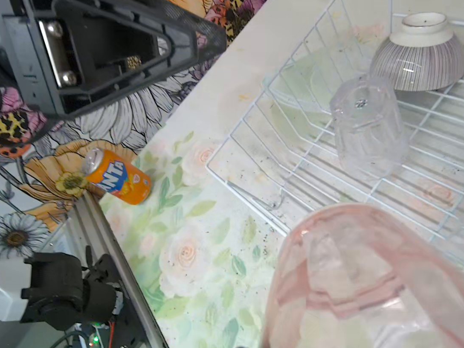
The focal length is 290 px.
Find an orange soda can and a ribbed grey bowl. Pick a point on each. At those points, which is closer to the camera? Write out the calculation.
Orange soda can: at (107, 169), depth ≈ 49.3 cm
Ribbed grey bowl: at (419, 68), depth ≈ 33.7 cm
Comparison: 33.7 < 49.3
Answer: ribbed grey bowl
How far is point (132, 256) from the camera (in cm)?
52.9
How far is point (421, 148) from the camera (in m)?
0.366
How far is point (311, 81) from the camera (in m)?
0.499
